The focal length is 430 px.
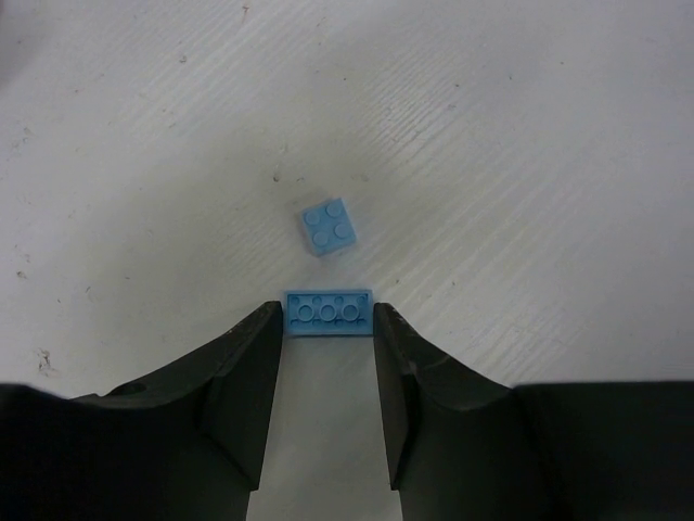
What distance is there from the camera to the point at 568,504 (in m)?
0.03

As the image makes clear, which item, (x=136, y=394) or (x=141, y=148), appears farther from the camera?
(x=141, y=148)

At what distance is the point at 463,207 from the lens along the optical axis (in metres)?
0.16

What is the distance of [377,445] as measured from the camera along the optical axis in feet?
0.49

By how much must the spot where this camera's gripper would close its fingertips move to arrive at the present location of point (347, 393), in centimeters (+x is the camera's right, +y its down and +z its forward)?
(0.5, 2.9, 0.2)

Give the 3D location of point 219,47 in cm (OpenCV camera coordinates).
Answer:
(-5.2, -8.8, 16.9)

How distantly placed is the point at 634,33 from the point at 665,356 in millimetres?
126

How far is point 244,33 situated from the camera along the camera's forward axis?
17.0 cm

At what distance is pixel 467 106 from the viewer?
16.4 centimetres

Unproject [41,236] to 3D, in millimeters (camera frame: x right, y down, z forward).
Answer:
(-118, -12, 161)

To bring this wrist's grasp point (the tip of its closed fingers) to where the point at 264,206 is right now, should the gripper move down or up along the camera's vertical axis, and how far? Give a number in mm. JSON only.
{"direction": "up", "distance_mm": 39}

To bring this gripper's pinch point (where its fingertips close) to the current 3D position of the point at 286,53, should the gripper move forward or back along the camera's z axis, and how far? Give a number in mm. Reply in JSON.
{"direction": "forward", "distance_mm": 19}

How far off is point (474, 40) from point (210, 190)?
0.391 feet

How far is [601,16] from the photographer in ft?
0.55

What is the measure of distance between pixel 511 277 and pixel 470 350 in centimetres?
3.1

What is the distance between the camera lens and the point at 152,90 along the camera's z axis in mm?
167

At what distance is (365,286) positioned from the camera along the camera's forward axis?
0.16 meters

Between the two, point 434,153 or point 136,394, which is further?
point 434,153

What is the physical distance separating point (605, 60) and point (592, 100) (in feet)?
0.06

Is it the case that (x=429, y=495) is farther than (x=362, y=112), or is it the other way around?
(x=362, y=112)

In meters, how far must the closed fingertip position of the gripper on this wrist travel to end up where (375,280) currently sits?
0.02

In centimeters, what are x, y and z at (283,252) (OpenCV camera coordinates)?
(-2.4, -0.5, 15.8)

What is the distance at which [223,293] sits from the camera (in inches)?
6.16

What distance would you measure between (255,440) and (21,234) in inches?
5.11

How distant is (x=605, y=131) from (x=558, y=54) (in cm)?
3.6
